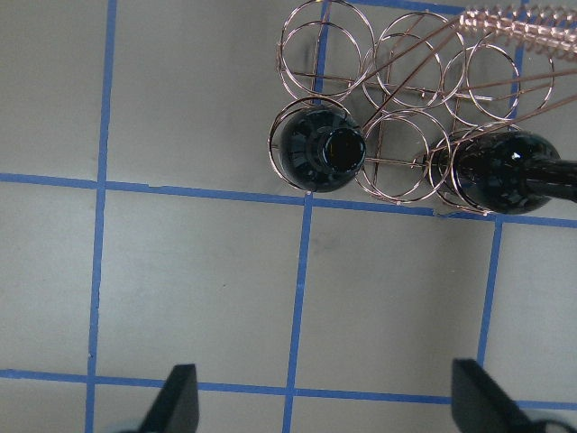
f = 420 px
At what distance from the camera does point (x=132, y=134) appear? Answer: It's 48.5 cm away.
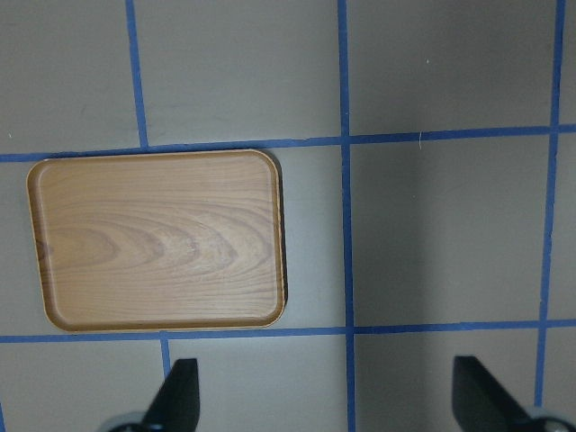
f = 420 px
At what distance from the camera does point (x=331, y=222) appear? Answer: It's 51.1 cm away.
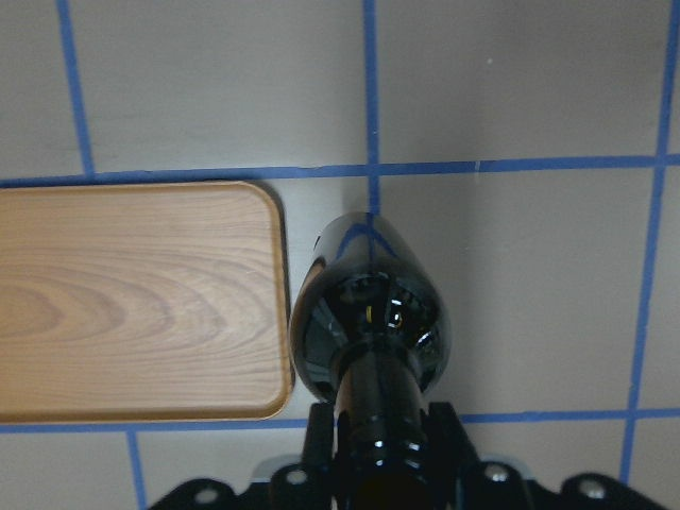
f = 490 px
At what distance from the camera does point (x=338, y=113) appear? Answer: It's 40.7 cm away.
